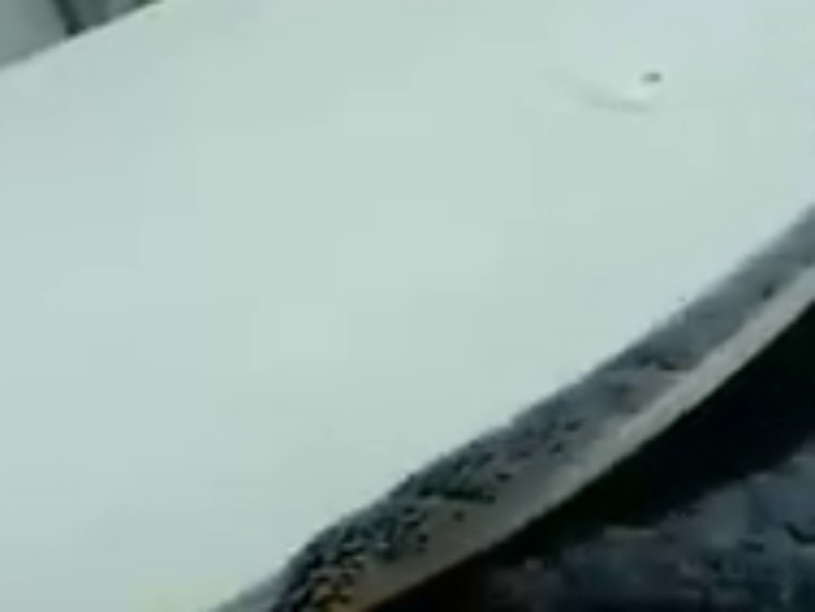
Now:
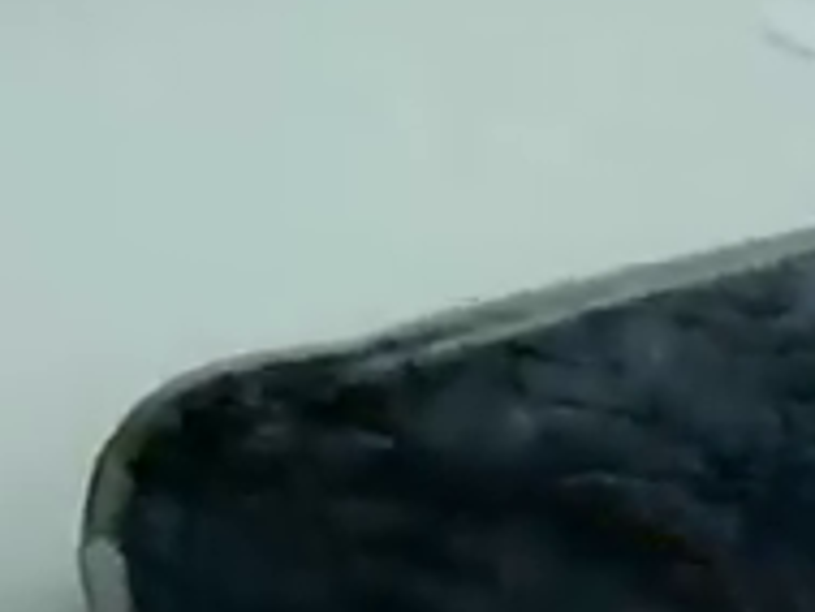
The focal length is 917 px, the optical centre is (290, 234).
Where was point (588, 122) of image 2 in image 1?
[435, 240]
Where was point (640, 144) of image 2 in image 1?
[482, 250]
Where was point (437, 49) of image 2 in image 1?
[294, 196]
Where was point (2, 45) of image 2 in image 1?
out of view
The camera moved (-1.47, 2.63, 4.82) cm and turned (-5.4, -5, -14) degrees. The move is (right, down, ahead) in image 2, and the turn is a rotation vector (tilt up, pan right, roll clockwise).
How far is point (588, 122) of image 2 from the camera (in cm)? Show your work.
Match in image 1: (435, 240)
Lens distortion: too large to triangulate
Depth by eye: about 31.6 cm
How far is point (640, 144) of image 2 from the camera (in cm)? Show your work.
Match in image 1: (482, 250)
Lens distortion: too large to triangulate
Depth by eye: about 30.0 cm
